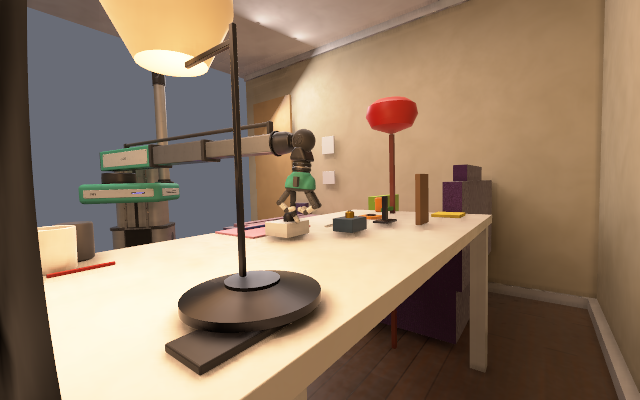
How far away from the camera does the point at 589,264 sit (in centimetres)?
210.6

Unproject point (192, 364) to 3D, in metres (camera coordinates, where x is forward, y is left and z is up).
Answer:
(0.279, 0.122, -0.158)

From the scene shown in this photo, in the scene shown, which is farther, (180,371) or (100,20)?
(100,20)

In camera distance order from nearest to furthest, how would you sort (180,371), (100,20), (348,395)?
(180,371) → (348,395) → (100,20)

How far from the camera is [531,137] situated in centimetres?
226.5

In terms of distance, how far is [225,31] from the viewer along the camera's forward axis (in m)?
0.548

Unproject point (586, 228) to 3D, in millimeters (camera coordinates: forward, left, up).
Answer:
(2104, -1925, -206)

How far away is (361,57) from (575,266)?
2.654 m

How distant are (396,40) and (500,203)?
71.62 inches

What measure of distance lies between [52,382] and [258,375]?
304 mm

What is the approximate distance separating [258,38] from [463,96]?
219.2 centimetres

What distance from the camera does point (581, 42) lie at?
2.060 metres

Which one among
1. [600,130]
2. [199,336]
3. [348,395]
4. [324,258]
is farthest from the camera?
[600,130]

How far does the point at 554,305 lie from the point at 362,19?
2964 millimetres

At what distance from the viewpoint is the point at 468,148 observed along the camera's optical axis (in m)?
2.536

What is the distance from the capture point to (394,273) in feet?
1.852

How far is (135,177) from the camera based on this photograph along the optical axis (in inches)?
56.18

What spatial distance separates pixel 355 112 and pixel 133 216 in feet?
7.806

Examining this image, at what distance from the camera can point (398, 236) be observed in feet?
3.097

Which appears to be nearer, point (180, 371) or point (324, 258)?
point (180, 371)

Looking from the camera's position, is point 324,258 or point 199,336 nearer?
point 199,336

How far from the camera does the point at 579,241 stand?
2.131 metres

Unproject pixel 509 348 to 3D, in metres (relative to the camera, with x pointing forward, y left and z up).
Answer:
(1.645, -1.071, -0.839)
